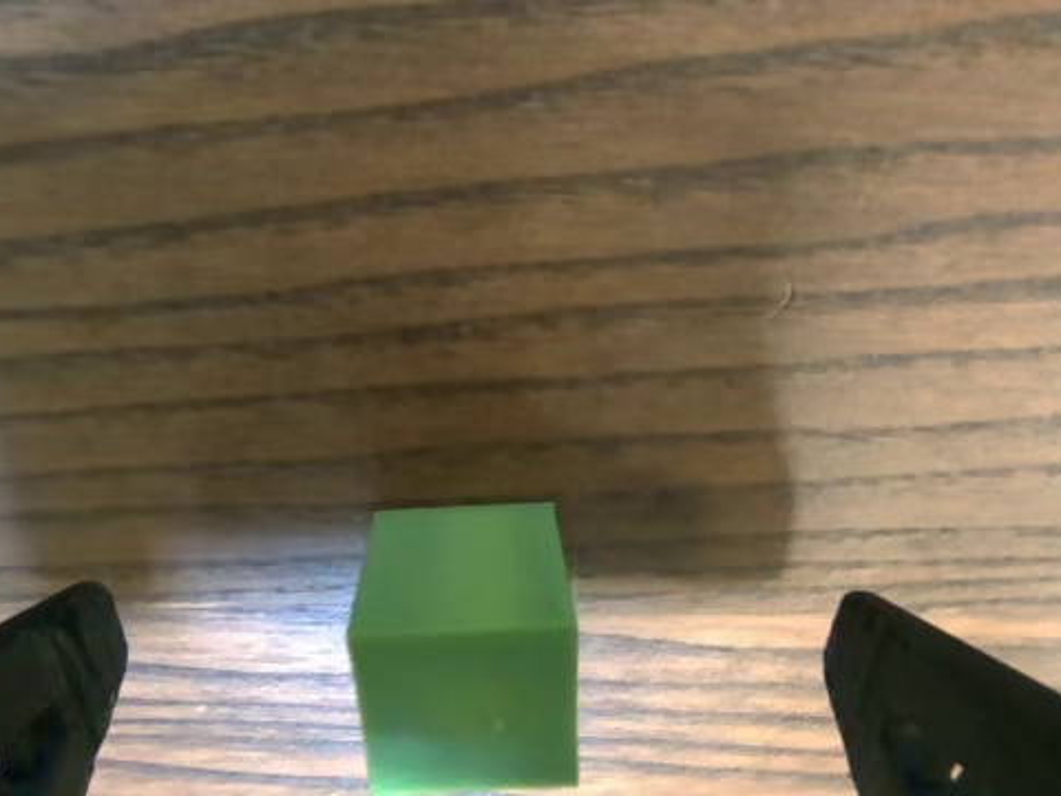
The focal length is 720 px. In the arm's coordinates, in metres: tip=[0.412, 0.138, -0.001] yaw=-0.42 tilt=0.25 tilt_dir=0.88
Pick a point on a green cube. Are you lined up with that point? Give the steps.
Green cube: pixel (463, 642)
Going straight down, the gripper lands at: (477, 619)
Offset right in the picture ≈ -0.001 m
Offset up in the picture ≈ 0.007 m (as if seen from straight overhead; perspective puts the point's pixel below the landing spot)
Picture right, in the arm's axes = (cos(yaw), sin(yaw)) = (cos(-0.42), sin(-0.42)) = (0.913, -0.408)
Picture up, in the arm's axes = (-sin(yaw), cos(yaw)) = (0.408, 0.913)
Move = offset right × picture right + offset up × picture up = -0.001 × (0.913, -0.408) + 0.007 × (0.408, 0.913) = (0.002, 0.007) m
Goal = tip + move = (0.412, 0.138) + (0.002, 0.007) = (0.414, 0.145) m
Length of the move = √(0.002² + 0.007²) = 0.007 m
Lined up (within 0.02 m)? 0.007 < 0.02, so yes
